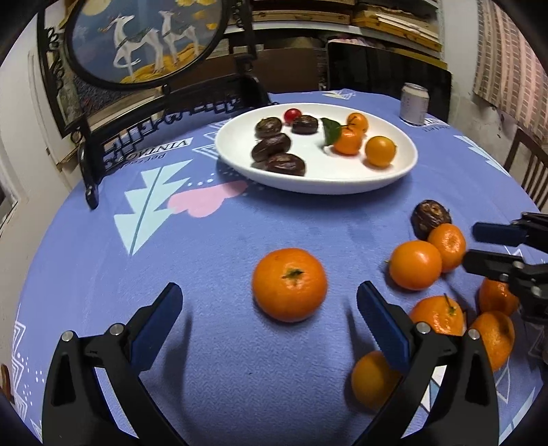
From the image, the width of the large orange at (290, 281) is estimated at 4 cm.
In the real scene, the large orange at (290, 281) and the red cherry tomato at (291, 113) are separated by 28 cm, point to point.
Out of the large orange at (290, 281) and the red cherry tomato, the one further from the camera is the red cherry tomato.
